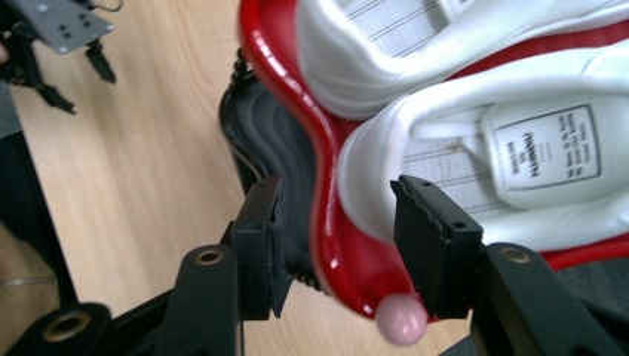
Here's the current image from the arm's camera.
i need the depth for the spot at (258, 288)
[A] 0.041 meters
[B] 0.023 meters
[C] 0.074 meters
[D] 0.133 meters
[C]
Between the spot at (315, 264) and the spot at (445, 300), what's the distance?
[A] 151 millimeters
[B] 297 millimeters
[A]
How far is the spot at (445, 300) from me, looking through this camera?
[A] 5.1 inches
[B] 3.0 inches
[B]
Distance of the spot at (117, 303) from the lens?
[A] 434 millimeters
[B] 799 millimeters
[A]
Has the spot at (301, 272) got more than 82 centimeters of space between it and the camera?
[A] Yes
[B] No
[B]
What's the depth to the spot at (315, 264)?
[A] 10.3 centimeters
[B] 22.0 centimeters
[B]
